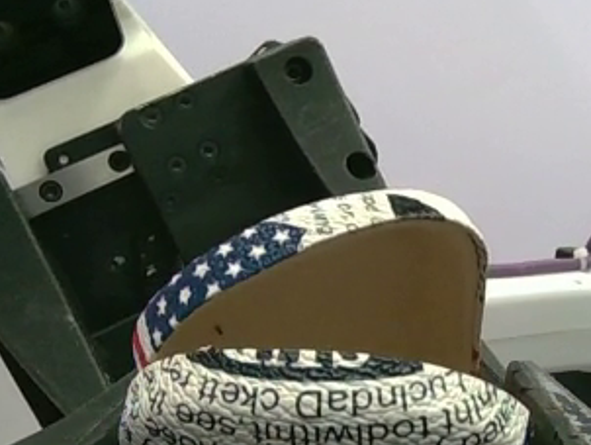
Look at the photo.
what is distance between the point at (63, 422) and the point at (372, 373)
a. 0.07 metres b. 0.04 metres c. 0.03 metres d. 0.02 metres
b
Give me the depth of the point at (413, 102).
a. 1.66 metres b. 0.77 metres
b
Is the point at (177, 344) in front of the point at (49, 346), as seen from the camera?
a. Yes b. No
a
I want the one farther from the camera, the point at (44, 404) or the point at (372, 373).
a. the point at (372, 373) b. the point at (44, 404)
b
